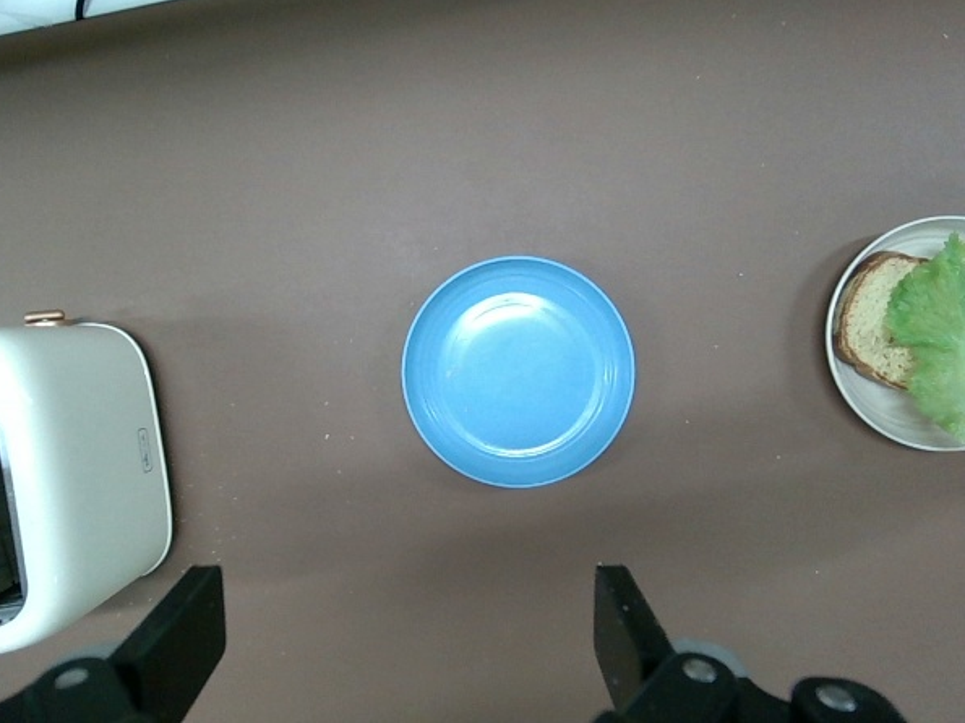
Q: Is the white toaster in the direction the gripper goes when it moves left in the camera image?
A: Yes
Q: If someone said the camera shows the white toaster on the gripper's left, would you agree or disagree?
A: Agree
